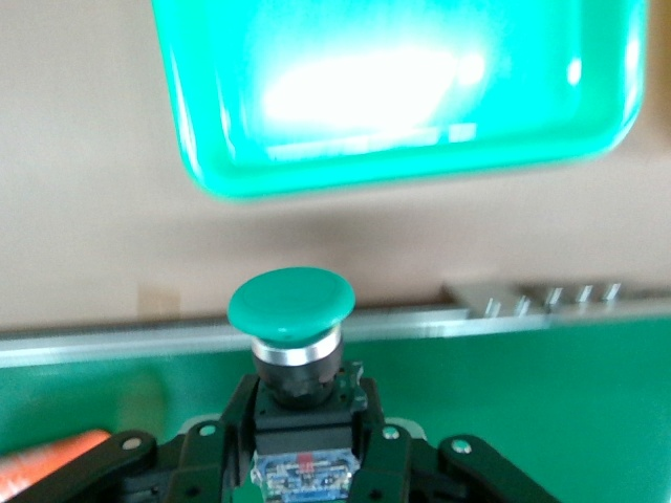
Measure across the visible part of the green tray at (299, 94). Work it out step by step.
Actual span ≈ 25.4 cm
Opposite edges: (171, 99), (641, 99)
Span in pixels = 641 - 171 = 470 px
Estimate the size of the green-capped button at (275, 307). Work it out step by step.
Actual span ≈ 3.7 cm
Opposite edges: (229, 307), (352, 307)
Span in pixels = 352 - 229 = 123 px
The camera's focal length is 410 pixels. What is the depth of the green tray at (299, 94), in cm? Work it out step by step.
Depth = focal length · actual span / span in pixels = 410 · 25.4 / 470 = 22.2 cm
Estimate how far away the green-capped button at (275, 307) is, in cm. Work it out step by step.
Depth = focal length · actual span / span in pixels = 410 · 3.7 / 123 = 12.3 cm
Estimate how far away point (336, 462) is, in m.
0.127
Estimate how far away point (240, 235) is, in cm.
26.1
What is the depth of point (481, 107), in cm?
24.0
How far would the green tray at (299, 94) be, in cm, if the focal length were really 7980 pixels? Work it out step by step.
Depth = focal length · actual span / span in pixels = 7980 · 25.4 / 470 = 431.3 cm
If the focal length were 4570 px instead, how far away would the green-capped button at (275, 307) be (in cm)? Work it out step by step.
Depth = focal length · actual span / span in pixels = 4570 · 3.7 / 123 = 137.5 cm
